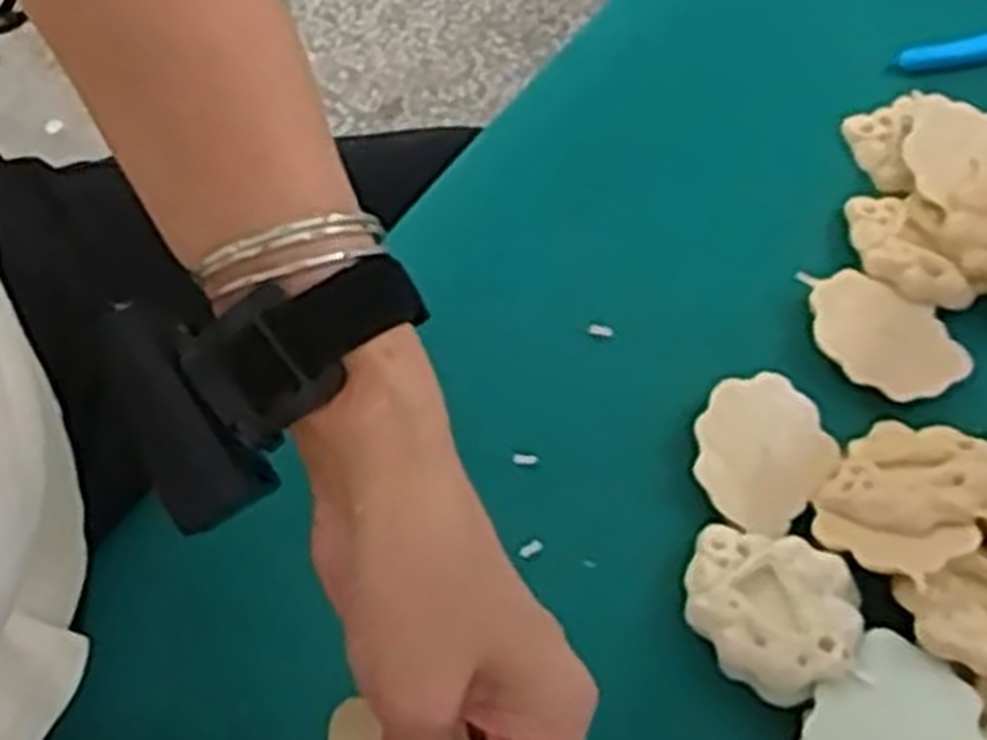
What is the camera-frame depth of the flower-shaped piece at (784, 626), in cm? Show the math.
Edge pixels: (780, 536), (780, 707)
Real size across the view ≈ 6.5 cm
Size in the image = 707 − 536 = 171 px
Focal length ≈ 1180 px
Depth = focal length × real size ÷ size in the image = 1180 × 6.5 ÷ 171 = 44.9 cm
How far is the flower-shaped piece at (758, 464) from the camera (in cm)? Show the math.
Edge pixels: (803, 393), (714, 507)
Real size across the view ≈ 5.9 cm
Size in the image = √((803 − 714)² + (507 − 393)²) = 145 px
Depth = focal length × real size ÷ size in the image = 1180 × 5.9 ÷ 145 = 48.0 cm
